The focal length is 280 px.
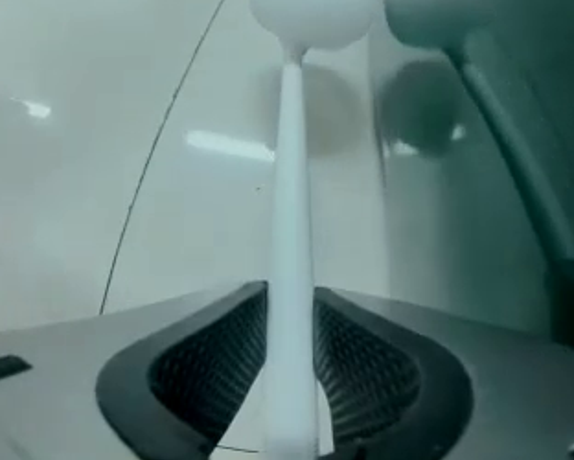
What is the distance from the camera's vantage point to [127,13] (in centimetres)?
28.5

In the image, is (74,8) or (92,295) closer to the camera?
(92,295)

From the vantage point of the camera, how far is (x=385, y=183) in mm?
263

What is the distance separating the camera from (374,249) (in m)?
0.250

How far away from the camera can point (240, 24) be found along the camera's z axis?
0.288m

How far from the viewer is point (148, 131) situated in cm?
25.3

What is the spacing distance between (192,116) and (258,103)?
7.0 cm

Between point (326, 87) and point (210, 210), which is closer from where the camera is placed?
point (210, 210)

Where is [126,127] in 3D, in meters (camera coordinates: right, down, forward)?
(-0.168, -0.096, 0.251)

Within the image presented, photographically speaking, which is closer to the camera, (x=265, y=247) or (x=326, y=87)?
(x=265, y=247)

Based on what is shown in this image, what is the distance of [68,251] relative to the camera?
0.225 m

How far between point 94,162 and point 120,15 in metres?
0.242

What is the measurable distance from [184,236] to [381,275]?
0.568 ft

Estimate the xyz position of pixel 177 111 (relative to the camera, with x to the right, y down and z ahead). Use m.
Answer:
(-0.116, -0.117, 0.259)

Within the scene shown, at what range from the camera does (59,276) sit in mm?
220

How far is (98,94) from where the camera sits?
257mm

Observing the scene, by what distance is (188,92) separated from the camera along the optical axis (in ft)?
0.865

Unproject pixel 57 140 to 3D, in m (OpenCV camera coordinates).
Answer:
(-0.251, -0.080, 0.244)

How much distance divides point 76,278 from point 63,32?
0.355 meters

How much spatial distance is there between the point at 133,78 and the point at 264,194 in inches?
8.20

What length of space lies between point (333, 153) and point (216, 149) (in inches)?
4.55
